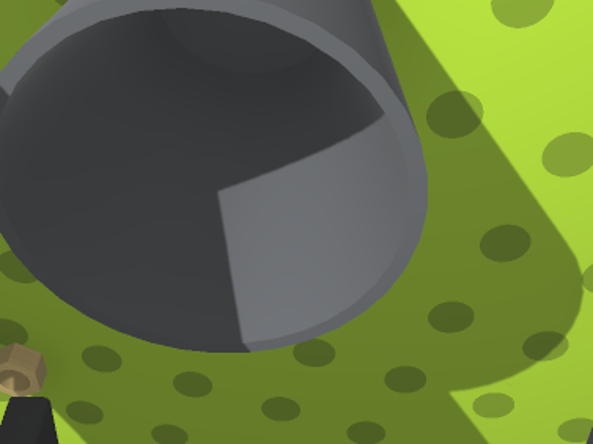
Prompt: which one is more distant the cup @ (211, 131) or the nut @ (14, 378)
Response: the nut

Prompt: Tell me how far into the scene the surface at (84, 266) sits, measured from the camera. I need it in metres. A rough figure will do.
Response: approximately 0.17 metres

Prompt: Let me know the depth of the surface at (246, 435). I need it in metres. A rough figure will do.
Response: approximately 0.35 metres

